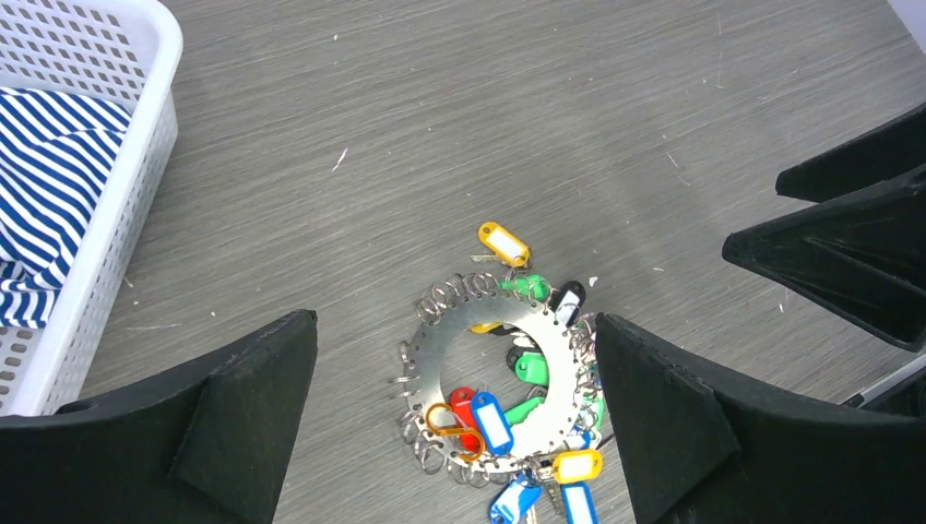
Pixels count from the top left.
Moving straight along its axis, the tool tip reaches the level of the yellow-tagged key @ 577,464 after 2.9 centimetres.
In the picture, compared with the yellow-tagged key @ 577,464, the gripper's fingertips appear higher.
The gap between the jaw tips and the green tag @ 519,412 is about 24.1 centimetres.
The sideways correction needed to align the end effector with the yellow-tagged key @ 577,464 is 8.8 centimetres right.
